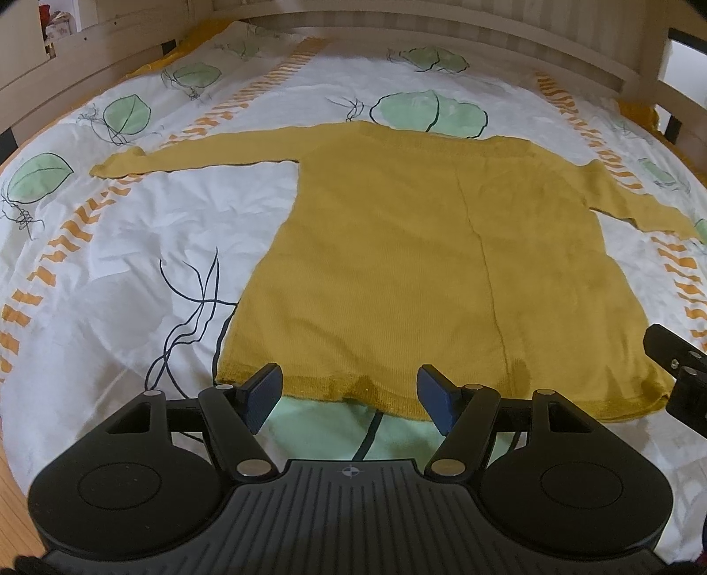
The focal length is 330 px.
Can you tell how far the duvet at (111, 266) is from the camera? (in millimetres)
244 mm.
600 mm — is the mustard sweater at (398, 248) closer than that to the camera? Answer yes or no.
Yes.
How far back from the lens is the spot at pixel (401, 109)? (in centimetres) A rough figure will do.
57 cm.
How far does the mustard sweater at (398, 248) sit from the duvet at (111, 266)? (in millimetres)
271 mm.
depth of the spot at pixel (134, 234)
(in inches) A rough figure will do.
12 in.
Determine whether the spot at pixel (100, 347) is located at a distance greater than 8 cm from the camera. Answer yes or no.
Yes.
